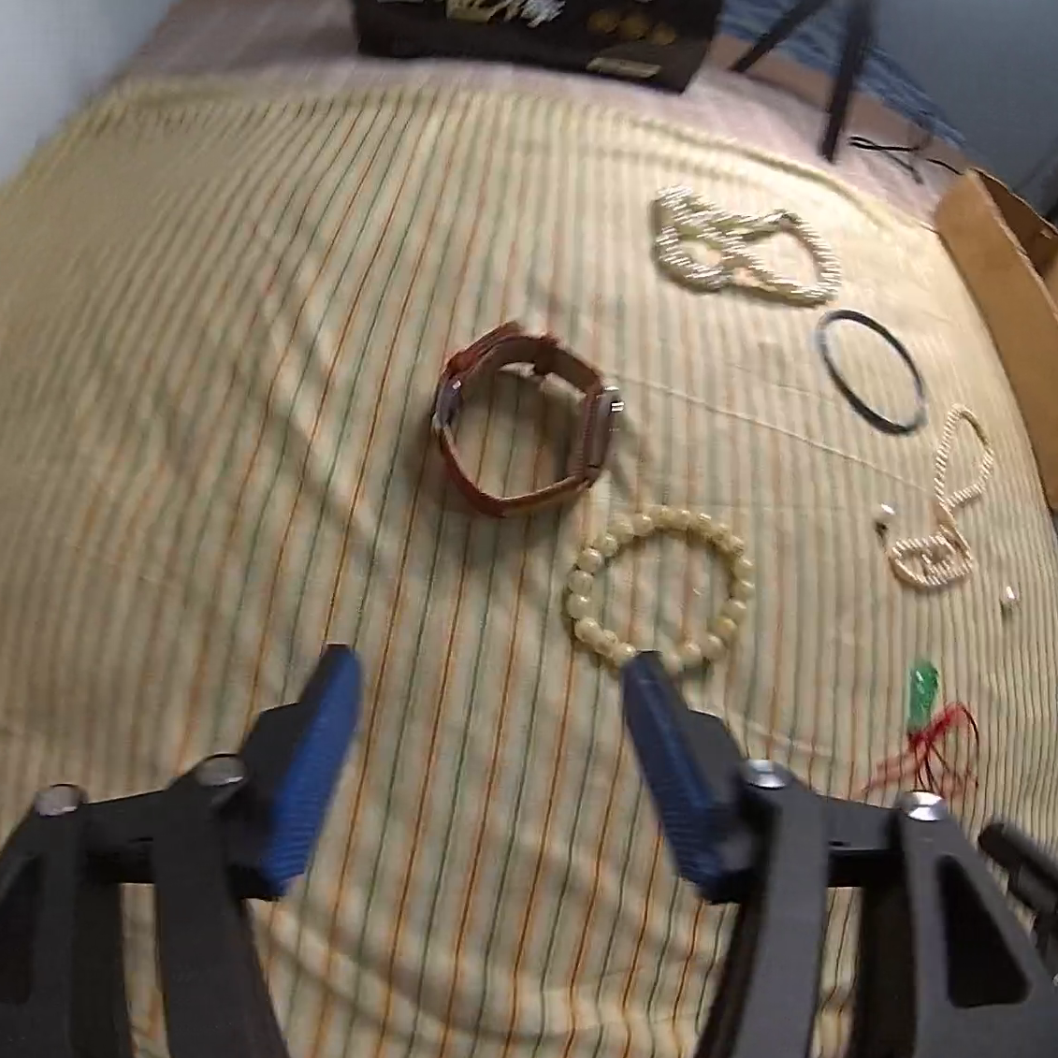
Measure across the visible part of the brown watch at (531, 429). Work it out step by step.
Physical size ~ 5.8 cm
Endpoints: (475, 342), (574, 495)
Size in the image = sqrt((574 - 475)**2 + (495 - 342)**2) = 182 px
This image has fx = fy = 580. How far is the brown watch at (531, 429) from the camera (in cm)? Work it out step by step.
Distance = focal length * physical size / size in the image = 580 * 5.8 / 182 = 18.5 cm
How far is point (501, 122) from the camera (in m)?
0.258
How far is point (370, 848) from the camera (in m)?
0.143
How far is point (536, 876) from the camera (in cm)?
14.5
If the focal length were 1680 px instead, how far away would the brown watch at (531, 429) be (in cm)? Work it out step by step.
Distance = focal length * physical size / size in the image = 1680 * 5.8 / 182 = 53.5 cm
